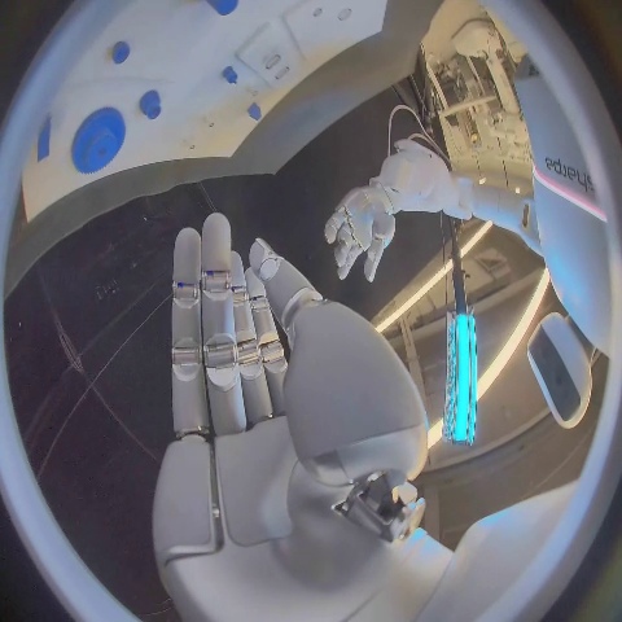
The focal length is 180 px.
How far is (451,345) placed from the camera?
1.637 ft

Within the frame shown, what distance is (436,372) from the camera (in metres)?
2.250

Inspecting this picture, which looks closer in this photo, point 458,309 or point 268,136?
point 268,136

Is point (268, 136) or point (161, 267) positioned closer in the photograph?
point (268, 136)

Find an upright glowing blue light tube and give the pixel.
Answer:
(459,375)

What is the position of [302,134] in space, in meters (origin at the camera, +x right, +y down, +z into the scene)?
(-0.008, -0.496, 0.494)

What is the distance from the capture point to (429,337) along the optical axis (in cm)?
257.6

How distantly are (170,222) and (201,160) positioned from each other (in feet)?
2.031

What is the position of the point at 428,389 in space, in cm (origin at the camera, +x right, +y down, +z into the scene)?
(201.8, 103.8, 232.0)

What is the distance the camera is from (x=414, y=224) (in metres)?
1.131

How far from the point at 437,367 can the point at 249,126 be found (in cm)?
315.3

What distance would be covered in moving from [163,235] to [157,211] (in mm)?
101

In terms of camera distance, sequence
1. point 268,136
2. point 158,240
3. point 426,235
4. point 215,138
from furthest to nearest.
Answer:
point 426,235 → point 158,240 → point 268,136 → point 215,138

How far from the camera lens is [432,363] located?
2311 millimetres

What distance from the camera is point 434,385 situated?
226.4 cm

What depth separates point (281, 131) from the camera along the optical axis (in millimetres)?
394

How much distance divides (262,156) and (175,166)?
1.072 ft

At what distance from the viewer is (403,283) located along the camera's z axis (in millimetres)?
1312
